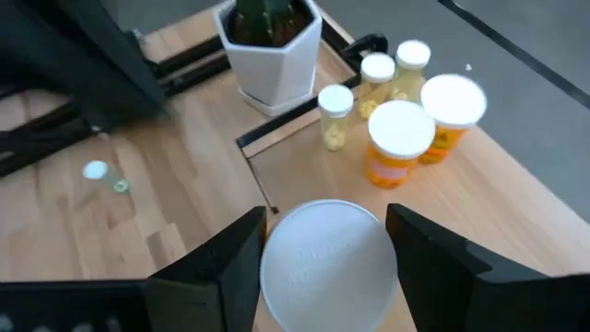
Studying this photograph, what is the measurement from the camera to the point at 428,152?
0.246 m

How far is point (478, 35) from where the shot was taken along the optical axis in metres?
1.636

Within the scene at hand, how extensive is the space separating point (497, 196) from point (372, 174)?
104mm

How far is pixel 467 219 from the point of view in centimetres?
23.6

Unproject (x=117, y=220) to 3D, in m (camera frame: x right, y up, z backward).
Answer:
(-0.259, -0.078, -0.418)

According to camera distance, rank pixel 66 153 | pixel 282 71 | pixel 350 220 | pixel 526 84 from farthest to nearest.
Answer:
pixel 526 84, pixel 66 153, pixel 282 71, pixel 350 220

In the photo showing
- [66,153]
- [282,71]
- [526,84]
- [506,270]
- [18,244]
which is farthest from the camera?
[526,84]

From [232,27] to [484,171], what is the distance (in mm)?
338

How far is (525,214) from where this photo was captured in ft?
0.768

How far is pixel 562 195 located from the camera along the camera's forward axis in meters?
1.211

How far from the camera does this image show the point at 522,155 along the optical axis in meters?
1.303

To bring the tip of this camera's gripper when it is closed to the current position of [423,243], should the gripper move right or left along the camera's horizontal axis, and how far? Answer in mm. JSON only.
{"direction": "right", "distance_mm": 21}

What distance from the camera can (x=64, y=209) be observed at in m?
0.433

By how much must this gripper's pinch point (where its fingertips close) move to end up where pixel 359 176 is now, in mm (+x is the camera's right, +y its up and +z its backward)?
(40, 9, -150)

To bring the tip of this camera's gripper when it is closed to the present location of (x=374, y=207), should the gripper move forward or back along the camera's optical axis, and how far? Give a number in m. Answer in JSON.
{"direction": "forward", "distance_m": 0.137}

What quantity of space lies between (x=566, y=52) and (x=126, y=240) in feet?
6.854

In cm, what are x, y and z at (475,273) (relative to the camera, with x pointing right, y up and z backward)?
(3.5, -2.1, -5.9)

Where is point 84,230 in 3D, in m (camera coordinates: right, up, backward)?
(-0.305, -0.090, -0.415)

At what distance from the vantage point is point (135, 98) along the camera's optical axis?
0.461 meters

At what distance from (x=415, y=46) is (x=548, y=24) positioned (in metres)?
1.997

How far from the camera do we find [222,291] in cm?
6.1

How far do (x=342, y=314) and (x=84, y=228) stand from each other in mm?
459

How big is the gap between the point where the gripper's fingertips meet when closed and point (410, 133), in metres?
0.120

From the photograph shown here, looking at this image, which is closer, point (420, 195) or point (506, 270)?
point (506, 270)

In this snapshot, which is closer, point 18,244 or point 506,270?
point 506,270

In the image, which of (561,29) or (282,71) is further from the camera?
(561,29)

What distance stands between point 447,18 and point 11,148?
198.7 cm
